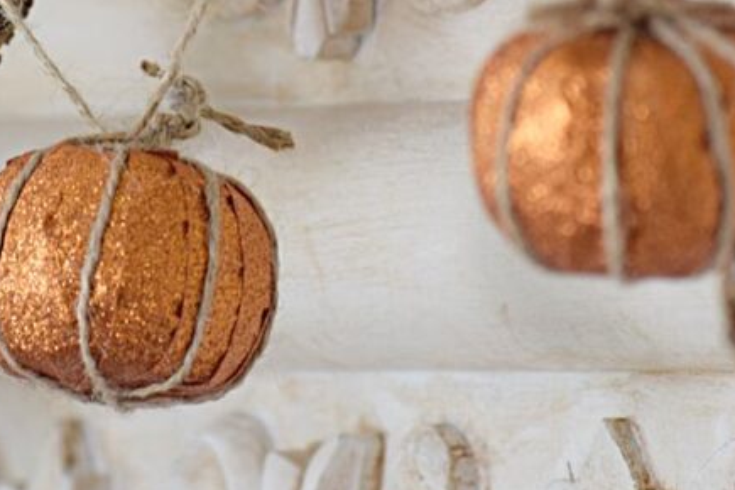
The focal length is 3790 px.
Estimate the camera's range to the twine bow knot at pixel 193,115. Reply in plain English.
From the viewpoint of this photo, the twine bow knot at pixel 193,115 is 69.2 cm away.

